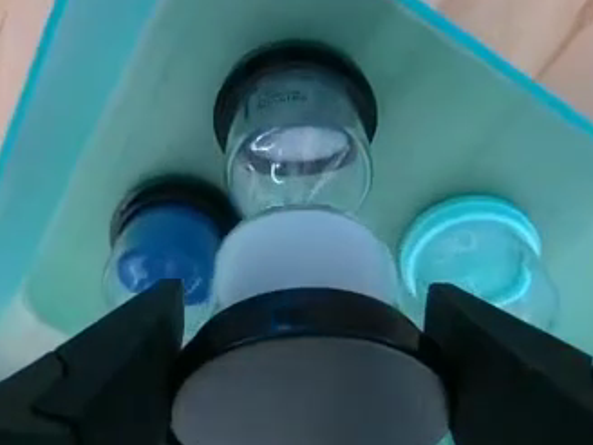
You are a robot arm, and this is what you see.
Input: If you stretched a string from the spot at (299, 353) straight to the black cap at (295, 56), how long would it be (m)? No need to be exact.
Output: 0.10
Input: Guess how far the black cap at (295, 56) is from the lens. In m, please. No need to be exact.
Output: 0.16
Input: From the camera, how far is the spot at (76, 362) (m)? No need to be exact.
Output: 0.07
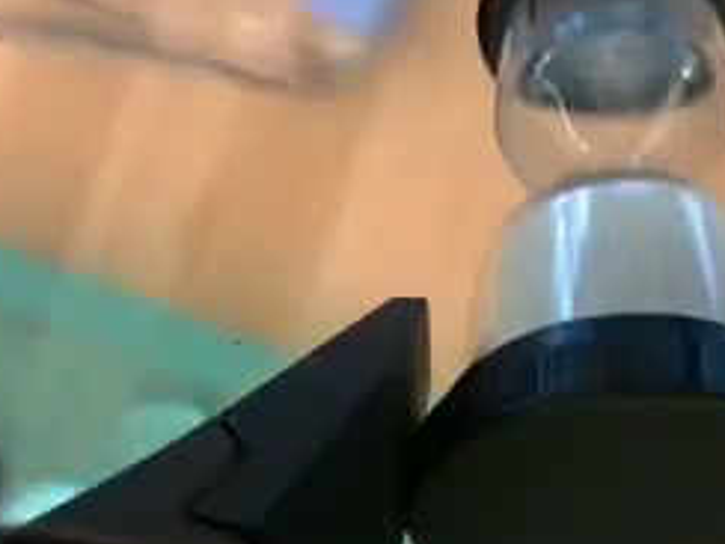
Input: If you stretched a string from the spot at (87, 218) straight to the small sand timer at (613, 197), how long would it be (m)? No need to be exact.
Output: 0.33
Input: Guess how far the spot at (34, 185) is from the lens. In m, please. No need to be exact.
Output: 0.41
Input: From the camera, how far is the small sand timer at (613, 197) (m)? No need to be exact.
Output: 0.10
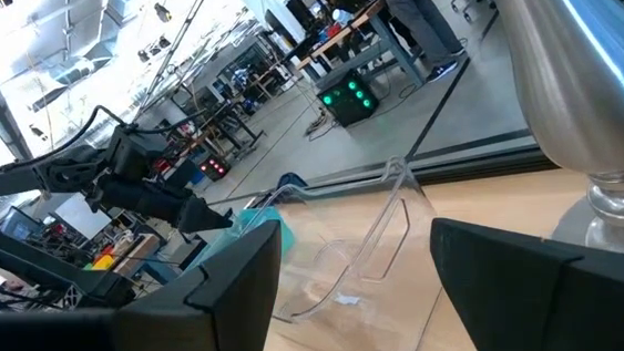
Input: If you stretched a string from the spot at (79, 178) straight to the spot at (144, 272), how long would it be (m)? No need to be exact.
Output: 1.63
Input: Guess how far the spot at (171, 83) is from the lens. In m, please. No need to be exact.
Output: 5.09
Input: From the camera, how far is the spot at (555, 4) (m)? No need to be exact.
Output: 0.14
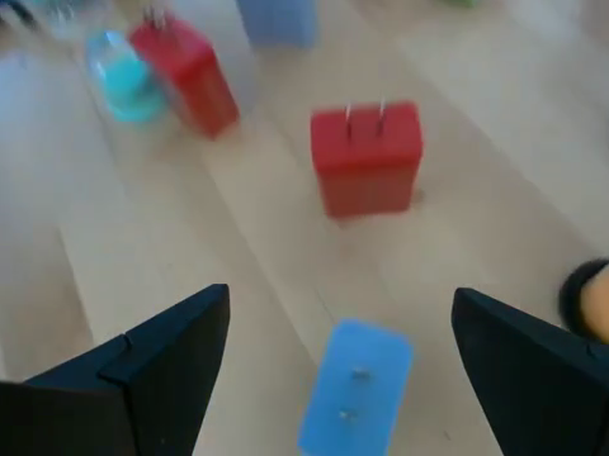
Input: If you stretched a string from the spot at (432, 298) straight to the lilac block at (354, 388), how long would it be (m)? No need to be exact.
Output: 0.08
Input: Guess how far the lilac block at (354, 388) is from the lens. In m, please. No need to be exact.
Output: 0.13
Input: From the camera, how far is the spot at (190, 142) (m)? No need to be exact.
Output: 0.25
